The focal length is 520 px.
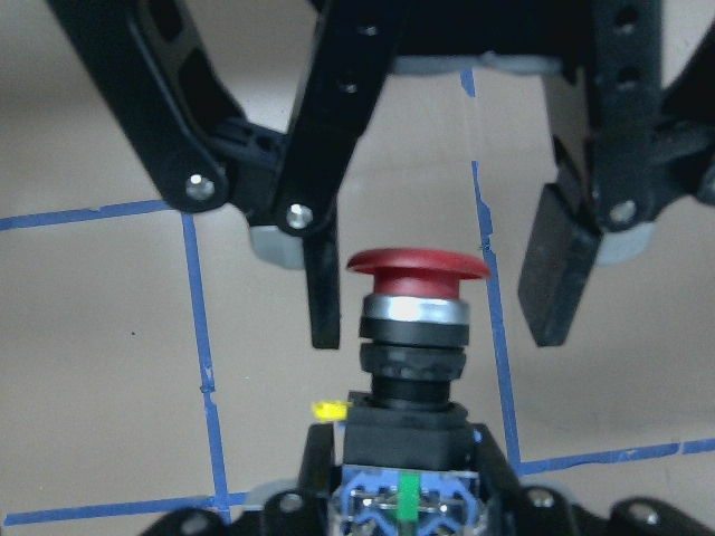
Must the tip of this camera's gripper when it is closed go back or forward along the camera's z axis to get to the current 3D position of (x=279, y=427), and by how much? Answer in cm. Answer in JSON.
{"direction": "forward", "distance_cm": 26.2}

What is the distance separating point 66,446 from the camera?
1.400ft

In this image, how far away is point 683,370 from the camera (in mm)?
413

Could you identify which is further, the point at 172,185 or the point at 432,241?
the point at 432,241

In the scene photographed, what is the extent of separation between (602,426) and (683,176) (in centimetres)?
36.3

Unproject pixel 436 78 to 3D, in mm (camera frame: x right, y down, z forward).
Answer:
(62, -153, 419)

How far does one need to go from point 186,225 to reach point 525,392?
1.004ft

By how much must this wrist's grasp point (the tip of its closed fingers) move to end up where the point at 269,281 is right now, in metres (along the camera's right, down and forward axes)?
(-0.085, -0.046, 0.262)

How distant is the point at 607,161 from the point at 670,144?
14 millimetres

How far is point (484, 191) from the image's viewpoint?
1.371ft

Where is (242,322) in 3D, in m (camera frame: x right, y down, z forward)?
(-0.095, 0.044, 0.423)

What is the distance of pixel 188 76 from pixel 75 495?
444 mm

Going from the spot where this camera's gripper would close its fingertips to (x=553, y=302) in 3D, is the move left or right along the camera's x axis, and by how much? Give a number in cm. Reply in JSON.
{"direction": "right", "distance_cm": 3.7}

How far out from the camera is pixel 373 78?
0.089 meters

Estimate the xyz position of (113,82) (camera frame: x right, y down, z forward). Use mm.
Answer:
(-43, -33, 91)

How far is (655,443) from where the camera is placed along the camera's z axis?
413mm

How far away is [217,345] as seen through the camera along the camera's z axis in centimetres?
42.4

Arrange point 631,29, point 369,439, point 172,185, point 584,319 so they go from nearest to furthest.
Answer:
1. point 631,29
2. point 172,185
3. point 369,439
4. point 584,319

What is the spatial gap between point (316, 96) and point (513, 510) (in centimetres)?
9.2

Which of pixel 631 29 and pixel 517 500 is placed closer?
pixel 631 29

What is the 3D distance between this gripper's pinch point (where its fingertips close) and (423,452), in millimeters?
32

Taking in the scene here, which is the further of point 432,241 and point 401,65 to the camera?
point 432,241

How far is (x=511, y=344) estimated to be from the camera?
1.368 feet

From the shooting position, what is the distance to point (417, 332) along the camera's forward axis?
5.16 inches

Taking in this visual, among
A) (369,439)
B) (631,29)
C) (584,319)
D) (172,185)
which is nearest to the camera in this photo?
(631,29)

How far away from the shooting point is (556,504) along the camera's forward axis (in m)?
0.110

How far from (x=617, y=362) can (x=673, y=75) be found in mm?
233
